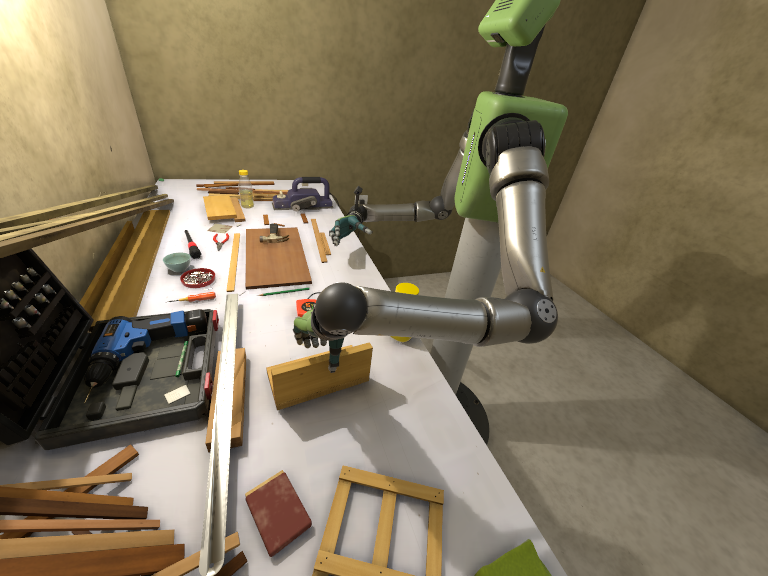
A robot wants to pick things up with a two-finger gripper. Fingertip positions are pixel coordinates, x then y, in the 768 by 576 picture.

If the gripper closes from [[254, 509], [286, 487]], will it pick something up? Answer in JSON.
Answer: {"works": false, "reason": "too_narrow"}

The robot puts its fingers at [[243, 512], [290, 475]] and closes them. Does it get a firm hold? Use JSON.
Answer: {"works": true}

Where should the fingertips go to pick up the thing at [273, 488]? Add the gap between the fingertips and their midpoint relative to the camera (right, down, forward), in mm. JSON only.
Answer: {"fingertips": [[248, 532], [303, 493]], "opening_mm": 90, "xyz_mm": [-167, 352, 515]}

